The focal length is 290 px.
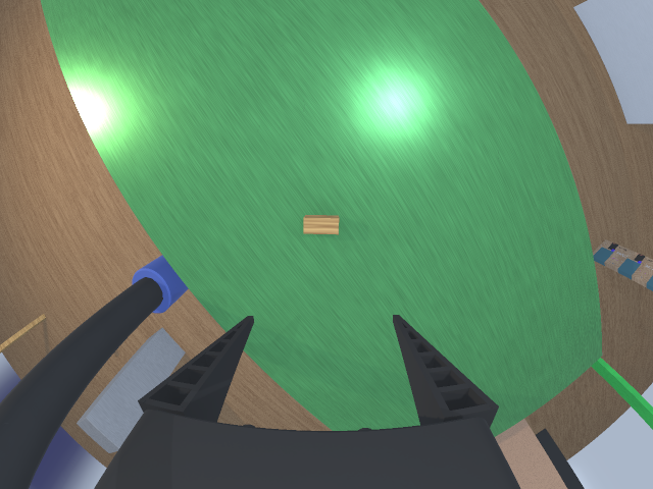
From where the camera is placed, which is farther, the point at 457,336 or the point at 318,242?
the point at 457,336

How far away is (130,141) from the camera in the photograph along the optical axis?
1.289ft

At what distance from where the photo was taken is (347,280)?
1.480 ft

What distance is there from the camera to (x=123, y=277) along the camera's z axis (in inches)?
54.14

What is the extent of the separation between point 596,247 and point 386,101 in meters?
1.863

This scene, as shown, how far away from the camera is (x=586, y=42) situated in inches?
35.31

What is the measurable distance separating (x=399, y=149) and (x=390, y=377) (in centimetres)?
41.4

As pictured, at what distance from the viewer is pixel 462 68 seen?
1.153 ft

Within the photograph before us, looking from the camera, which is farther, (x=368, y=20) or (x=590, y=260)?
(x=590, y=260)

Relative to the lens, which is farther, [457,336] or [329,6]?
[457,336]

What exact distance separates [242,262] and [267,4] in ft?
1.373

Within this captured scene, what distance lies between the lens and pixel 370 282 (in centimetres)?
45.1

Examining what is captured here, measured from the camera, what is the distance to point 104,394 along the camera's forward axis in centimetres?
87.2

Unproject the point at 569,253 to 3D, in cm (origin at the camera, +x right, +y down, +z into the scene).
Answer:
(48.4, 1.7, 42.9)

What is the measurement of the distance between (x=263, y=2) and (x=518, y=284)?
0.656 m

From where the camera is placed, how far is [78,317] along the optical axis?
4.876 feet

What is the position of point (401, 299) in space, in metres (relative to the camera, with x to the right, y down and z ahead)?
(0.124, 0.090, 0.459)

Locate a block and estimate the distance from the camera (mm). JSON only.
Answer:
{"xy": [320, 224], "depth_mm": 402}
